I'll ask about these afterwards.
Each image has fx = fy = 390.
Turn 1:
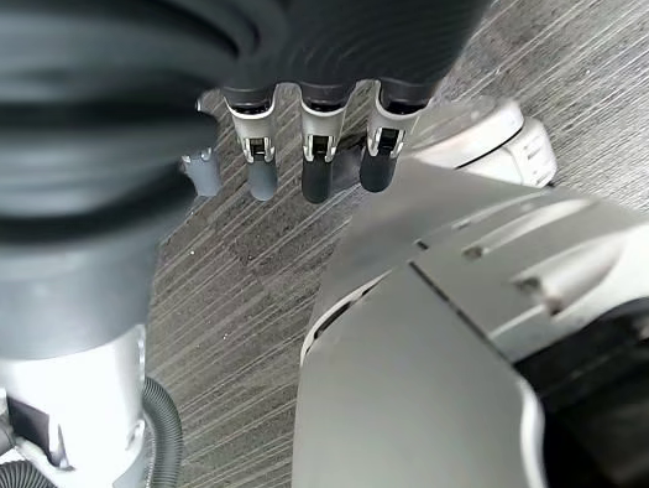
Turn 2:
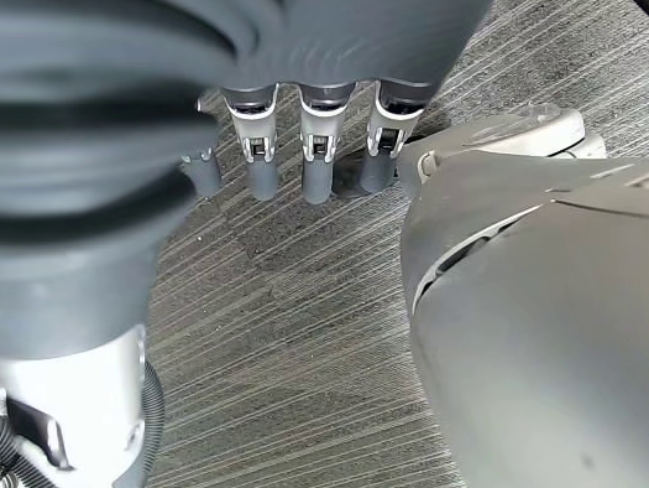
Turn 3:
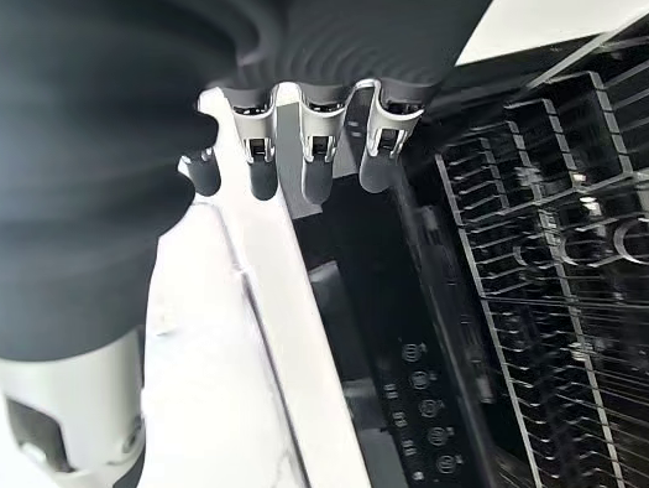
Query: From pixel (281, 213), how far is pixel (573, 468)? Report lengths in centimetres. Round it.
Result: 42 cm
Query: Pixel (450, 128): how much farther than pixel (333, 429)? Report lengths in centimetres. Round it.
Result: 10 cm
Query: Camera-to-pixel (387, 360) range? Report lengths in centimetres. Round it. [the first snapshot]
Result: 14 cm
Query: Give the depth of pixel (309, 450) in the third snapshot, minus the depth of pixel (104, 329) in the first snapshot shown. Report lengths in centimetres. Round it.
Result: 22 cm
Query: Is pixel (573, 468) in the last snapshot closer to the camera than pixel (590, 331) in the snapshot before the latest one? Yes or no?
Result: no
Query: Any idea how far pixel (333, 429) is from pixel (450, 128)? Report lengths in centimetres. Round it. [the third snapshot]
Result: 29 cm
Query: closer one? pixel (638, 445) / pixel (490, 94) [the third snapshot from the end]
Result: pixel (638, 445)
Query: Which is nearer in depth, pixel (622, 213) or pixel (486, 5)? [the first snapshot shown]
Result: pixel (486, 5)
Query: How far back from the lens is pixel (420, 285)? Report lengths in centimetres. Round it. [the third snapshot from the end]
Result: 17 cm
